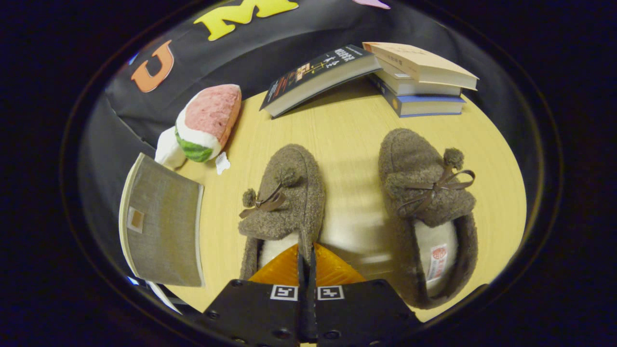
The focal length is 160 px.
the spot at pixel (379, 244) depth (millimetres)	137
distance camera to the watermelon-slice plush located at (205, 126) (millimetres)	248
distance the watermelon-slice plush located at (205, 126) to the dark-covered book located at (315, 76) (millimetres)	244
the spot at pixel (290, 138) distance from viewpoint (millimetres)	270
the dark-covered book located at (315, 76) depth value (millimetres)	222
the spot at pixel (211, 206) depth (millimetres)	246
